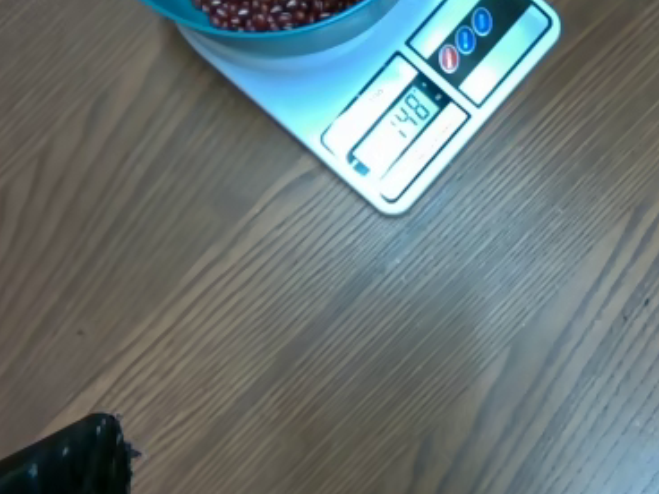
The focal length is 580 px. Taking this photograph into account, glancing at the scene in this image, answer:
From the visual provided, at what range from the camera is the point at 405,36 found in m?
0.320

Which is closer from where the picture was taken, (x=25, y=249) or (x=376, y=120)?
(x=376, y=120)

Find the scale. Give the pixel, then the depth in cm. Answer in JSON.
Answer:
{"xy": [428, 99], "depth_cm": 32.0}

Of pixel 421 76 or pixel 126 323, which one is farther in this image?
pixel 126 323

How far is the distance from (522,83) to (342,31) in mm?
118

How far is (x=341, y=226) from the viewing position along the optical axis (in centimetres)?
34.0

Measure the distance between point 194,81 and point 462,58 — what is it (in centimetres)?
16.1

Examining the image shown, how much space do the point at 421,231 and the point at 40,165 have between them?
232 mm

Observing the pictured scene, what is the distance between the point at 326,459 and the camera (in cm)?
32.9

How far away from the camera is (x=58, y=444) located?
0.085 meters

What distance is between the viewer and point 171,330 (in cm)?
35.1

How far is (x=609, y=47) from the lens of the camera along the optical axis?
323 millimetres

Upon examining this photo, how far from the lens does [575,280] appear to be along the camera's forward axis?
31.4 cm

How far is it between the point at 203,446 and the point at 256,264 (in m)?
0.107

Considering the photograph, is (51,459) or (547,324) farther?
(547,324)

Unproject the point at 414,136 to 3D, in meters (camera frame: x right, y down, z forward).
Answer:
(0.048, -0.061, 0.320)

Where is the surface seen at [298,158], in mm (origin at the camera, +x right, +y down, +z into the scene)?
(-17, -52, 348)

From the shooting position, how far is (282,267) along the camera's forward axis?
1.127 feet
